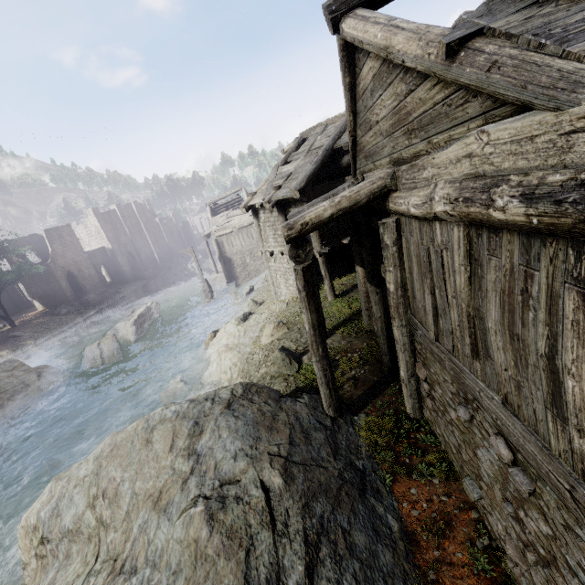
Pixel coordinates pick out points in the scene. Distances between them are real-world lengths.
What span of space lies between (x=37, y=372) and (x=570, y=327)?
27520 millimetres

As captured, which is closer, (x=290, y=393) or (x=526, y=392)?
(x=526, y=392)

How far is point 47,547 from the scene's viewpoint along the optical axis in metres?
5.62

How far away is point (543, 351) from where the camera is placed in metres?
2.42

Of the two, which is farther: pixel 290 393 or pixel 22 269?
pixel 22 269

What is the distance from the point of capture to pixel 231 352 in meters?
14.8

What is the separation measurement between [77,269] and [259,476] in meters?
47.2

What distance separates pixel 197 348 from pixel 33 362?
1935 cm

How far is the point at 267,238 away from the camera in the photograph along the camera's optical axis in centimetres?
1755

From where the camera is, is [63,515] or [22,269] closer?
[63,515]

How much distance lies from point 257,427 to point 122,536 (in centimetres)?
284

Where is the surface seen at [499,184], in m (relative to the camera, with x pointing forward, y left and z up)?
(2.48, -1.75, 0.92)

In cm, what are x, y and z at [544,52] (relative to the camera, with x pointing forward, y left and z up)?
(202, -174, 166)

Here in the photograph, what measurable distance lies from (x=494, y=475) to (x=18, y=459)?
20.4 meters

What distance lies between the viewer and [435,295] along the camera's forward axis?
463 cm

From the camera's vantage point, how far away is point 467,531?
186 inches

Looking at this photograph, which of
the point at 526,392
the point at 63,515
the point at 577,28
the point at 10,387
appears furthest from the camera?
the point at 10,387

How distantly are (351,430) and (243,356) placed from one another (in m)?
8.18

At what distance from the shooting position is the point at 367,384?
8625 mm

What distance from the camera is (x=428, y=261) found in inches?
177

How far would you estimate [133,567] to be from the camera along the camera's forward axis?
4.49m

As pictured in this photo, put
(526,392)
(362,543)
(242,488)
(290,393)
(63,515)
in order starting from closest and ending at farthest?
(526,392) < (362,543) < (242,488) < (63,515) < (290,393)

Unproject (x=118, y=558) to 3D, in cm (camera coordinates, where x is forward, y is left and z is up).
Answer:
(473, 282, -429)
